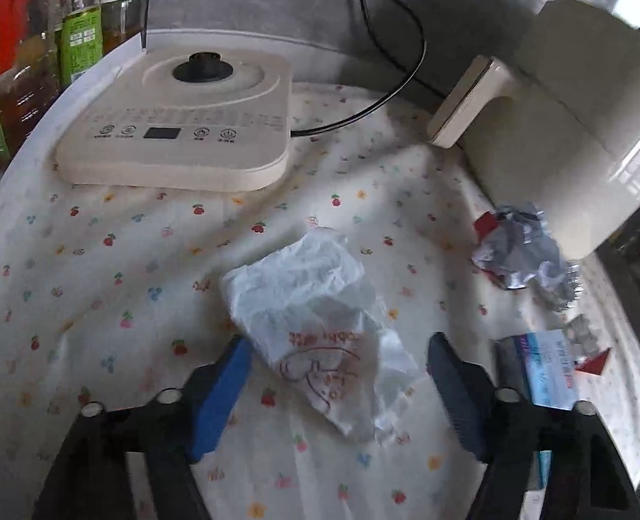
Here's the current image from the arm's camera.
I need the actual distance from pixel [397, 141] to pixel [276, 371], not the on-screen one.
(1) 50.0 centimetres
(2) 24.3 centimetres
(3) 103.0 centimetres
2
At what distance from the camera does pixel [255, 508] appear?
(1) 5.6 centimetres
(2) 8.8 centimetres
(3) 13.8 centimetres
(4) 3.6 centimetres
2
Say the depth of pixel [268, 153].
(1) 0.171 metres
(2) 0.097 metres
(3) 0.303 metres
1
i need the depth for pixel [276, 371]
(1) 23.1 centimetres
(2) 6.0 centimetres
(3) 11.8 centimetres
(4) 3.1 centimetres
3
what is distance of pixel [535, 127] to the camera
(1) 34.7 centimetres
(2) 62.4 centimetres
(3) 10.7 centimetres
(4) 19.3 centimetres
4
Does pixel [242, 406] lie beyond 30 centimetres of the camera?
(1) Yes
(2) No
2
